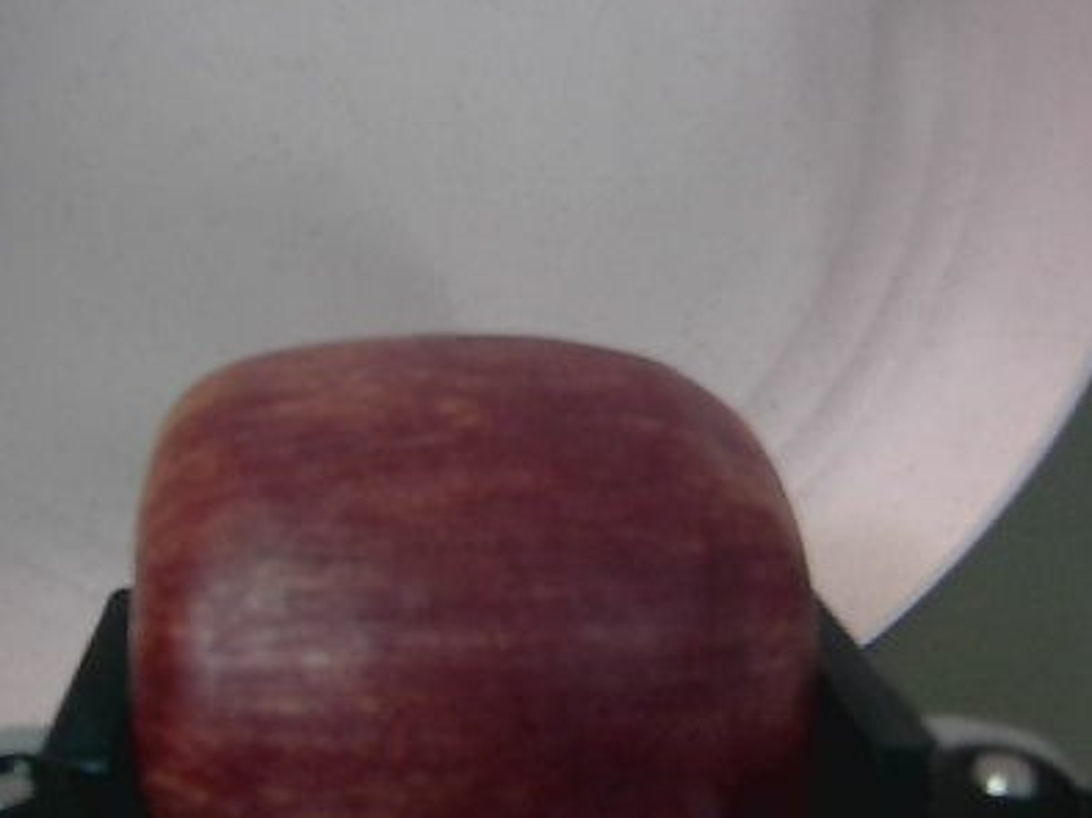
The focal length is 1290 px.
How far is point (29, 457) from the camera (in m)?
0.195
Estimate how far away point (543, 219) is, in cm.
18.0
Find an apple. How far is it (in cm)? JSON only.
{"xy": [476, 648], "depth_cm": 11.4}
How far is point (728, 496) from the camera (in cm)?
12.5
